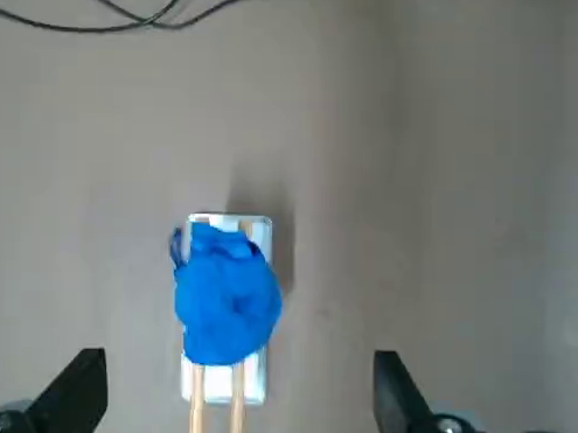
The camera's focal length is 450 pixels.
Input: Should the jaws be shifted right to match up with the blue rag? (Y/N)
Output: N
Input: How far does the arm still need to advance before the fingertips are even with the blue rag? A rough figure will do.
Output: 266 millimeters
